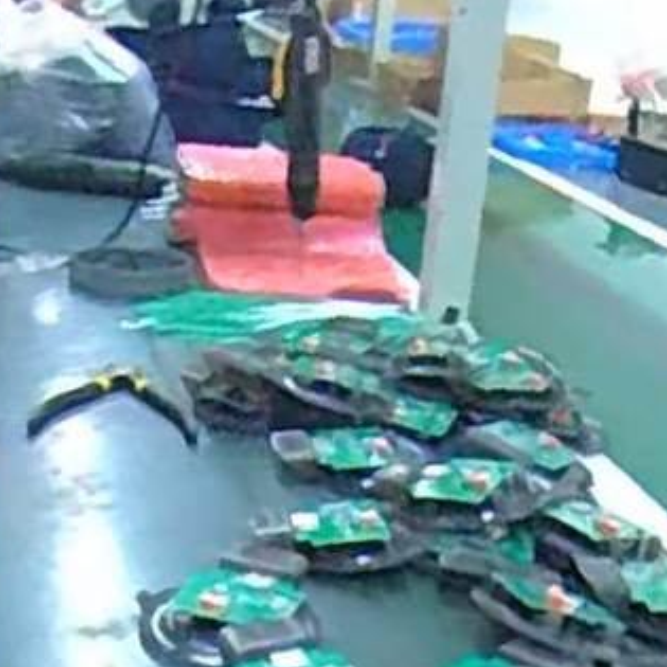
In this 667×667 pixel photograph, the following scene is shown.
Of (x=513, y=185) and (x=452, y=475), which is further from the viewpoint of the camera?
(x=513, y=185)

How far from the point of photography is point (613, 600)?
0.759 metres

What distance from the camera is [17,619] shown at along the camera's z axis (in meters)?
0.736

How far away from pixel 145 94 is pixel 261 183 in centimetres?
32.7

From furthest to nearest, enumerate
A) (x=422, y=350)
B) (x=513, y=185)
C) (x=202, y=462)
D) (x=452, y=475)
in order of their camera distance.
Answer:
(x=513, y=185)
(x=422, y=350)
(x=202, y=462)
(x=452, y=475)

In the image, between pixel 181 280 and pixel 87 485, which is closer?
pixel 87 485

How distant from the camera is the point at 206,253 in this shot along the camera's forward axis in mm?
1515

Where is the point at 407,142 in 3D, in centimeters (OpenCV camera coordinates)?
(9.6, -24.8, 182.5)

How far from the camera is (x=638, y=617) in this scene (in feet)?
2.449

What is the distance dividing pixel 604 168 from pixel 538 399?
1.232 m

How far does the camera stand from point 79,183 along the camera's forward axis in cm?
171.8

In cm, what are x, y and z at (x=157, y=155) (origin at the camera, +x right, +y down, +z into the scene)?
(-19.7, -19.9, 156.9)

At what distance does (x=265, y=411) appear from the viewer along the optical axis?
3.288 ft

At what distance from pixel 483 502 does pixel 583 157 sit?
1444mm

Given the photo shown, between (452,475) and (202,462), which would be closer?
(452,475)

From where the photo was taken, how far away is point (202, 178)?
1.490 m

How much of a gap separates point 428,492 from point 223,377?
25.0cm

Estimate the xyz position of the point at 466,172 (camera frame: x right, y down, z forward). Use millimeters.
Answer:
(121, -146, 1276)

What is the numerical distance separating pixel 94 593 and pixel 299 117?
0.589m

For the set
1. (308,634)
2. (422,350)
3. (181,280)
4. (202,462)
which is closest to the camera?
(308,634)

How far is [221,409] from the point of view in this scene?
3.370ft

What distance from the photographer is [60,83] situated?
1752 mm

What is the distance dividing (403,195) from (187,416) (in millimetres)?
892
